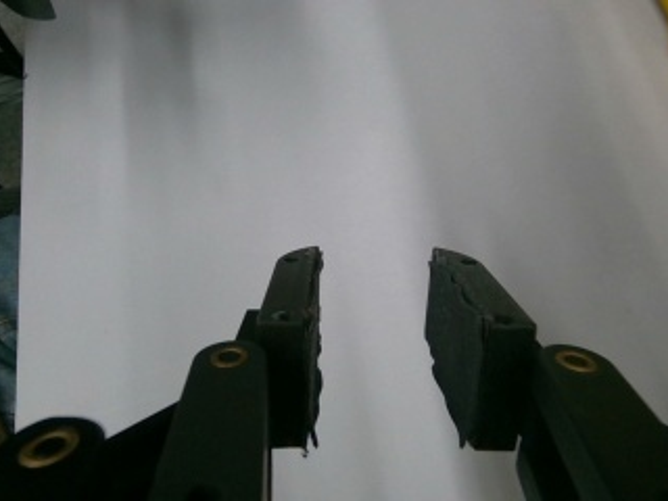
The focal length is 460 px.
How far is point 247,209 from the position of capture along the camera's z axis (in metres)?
0.214

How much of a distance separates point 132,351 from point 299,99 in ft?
0.475

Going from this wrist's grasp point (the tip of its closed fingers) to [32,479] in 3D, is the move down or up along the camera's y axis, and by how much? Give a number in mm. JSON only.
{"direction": "down", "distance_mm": 19}

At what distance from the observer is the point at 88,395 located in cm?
19.8

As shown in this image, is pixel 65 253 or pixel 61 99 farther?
pixel 61 99

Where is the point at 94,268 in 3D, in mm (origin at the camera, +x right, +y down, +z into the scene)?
(-116, 9, 218)

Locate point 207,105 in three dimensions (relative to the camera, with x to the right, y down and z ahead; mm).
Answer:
(-67, -77, 238)

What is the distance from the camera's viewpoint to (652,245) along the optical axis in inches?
7.04

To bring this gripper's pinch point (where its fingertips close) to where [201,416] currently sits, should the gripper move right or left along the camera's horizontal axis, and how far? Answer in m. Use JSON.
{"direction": "left", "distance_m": 0.024}

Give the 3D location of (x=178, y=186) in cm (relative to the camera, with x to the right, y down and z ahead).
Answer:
(-7.7, -3.2, 22.5)

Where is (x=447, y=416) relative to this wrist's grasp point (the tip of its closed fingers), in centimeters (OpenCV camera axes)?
(3.5, 5.6, 5.9)

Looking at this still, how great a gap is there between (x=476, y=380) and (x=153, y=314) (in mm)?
171

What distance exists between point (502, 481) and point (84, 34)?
1.048ft

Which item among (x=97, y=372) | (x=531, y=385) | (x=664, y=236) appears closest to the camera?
(x=531, y=385)

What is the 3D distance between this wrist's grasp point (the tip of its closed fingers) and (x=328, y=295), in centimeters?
8.3

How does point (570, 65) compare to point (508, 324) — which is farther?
point (570, 65)

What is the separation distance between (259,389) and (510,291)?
0.145 m

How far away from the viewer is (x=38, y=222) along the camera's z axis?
0.232 m

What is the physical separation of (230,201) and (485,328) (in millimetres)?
168

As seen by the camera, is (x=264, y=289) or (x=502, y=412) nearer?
(x=502, y=412)

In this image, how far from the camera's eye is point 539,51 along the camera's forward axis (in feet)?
0.705

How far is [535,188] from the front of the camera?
19.4cm

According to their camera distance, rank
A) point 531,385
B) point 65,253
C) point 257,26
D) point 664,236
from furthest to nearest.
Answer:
point 257,26
point 65,253
point 664,236
point 531,385

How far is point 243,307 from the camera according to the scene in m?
0.199

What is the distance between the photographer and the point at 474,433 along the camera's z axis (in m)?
0.073

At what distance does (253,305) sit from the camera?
19.8 centimetres
